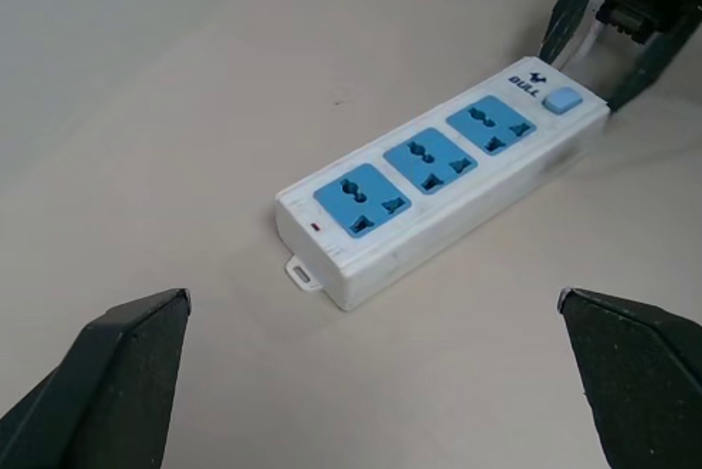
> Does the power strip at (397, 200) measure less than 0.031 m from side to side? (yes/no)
no
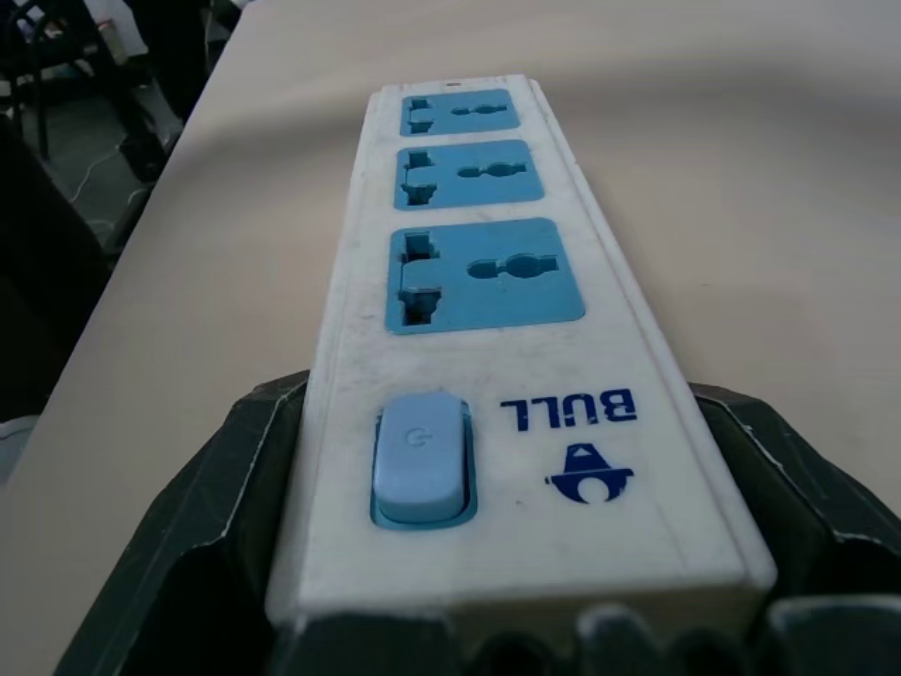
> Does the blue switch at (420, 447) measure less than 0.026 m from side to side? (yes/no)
yes
